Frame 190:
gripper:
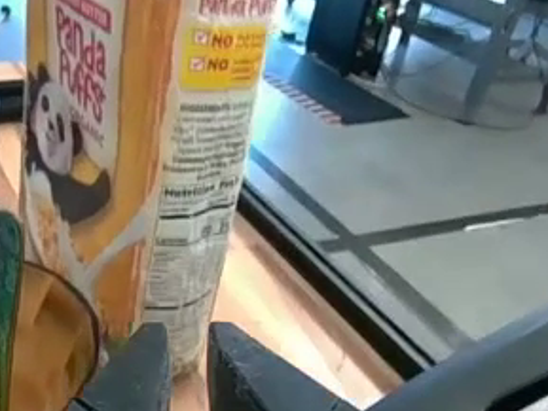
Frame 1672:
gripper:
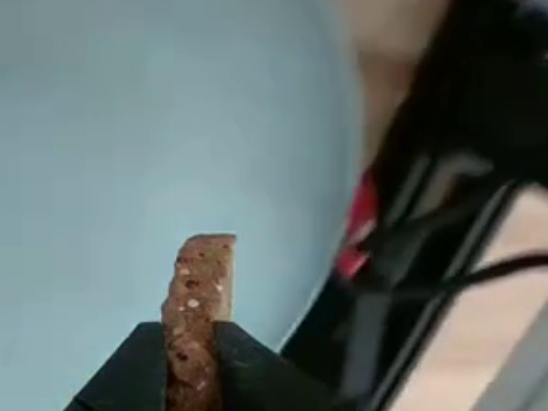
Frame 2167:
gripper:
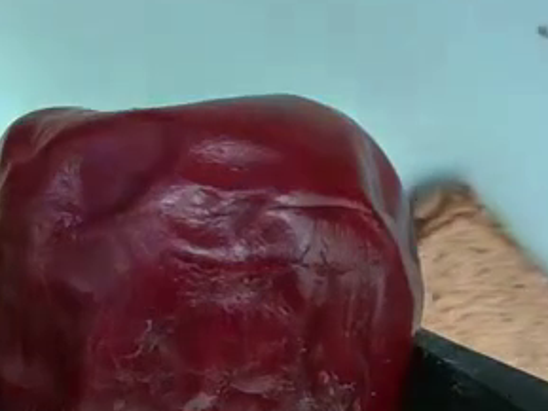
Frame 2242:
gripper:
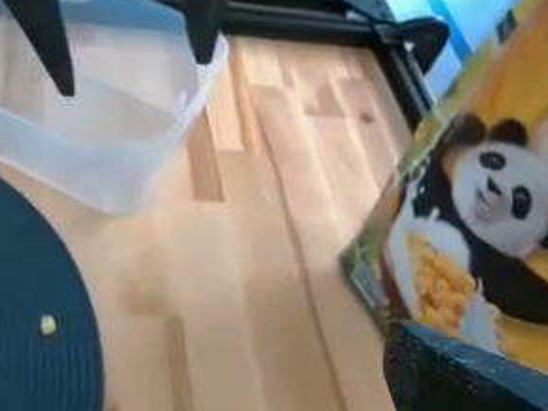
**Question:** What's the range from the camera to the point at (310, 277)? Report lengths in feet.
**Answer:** 1.5 ft

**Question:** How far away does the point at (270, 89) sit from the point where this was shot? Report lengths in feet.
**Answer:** 1.9 ft

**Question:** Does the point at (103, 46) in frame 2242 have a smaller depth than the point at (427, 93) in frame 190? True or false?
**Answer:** true

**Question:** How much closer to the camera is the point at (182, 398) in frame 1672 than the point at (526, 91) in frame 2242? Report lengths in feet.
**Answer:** 0.8 ft

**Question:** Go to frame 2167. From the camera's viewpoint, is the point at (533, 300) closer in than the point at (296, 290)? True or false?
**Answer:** false

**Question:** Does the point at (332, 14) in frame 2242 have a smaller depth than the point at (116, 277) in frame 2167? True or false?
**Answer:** false

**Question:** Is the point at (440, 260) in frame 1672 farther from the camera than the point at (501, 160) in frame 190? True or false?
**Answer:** false

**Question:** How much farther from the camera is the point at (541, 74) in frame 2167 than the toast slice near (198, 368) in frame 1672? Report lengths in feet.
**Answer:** 0.3 ft

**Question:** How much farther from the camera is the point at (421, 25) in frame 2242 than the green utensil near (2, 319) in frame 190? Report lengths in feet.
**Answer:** 1.4 ft

